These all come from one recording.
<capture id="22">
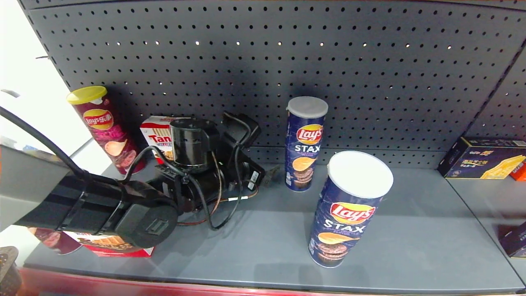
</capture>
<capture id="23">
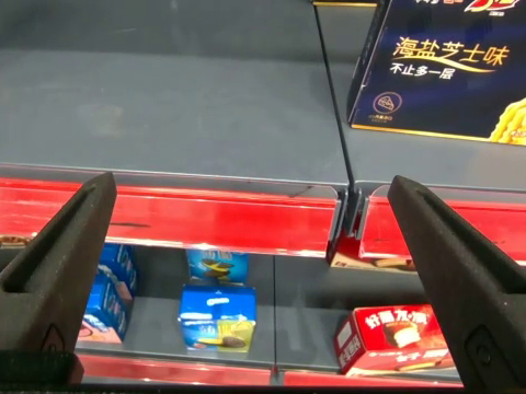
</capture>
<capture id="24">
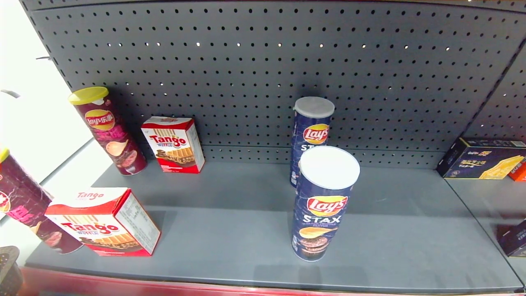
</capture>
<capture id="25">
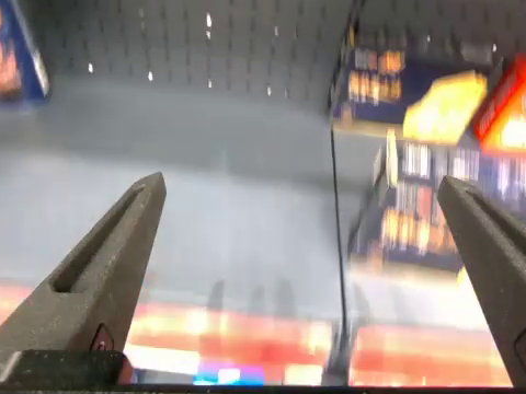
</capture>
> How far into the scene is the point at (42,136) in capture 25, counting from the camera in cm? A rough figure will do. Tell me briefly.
It's 39 centimetres away.
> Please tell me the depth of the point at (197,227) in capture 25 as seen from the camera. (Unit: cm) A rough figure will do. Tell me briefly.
The point at (197,227) in capture 25 sits about 32 centimetres away.
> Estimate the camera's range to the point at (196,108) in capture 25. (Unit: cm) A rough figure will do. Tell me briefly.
Depth: 45 centimetres.
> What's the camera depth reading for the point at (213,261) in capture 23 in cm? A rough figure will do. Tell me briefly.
Roughly 57 centimetres from the viewpoint.
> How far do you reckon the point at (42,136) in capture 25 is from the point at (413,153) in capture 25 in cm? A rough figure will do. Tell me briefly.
37 centimetres or so.
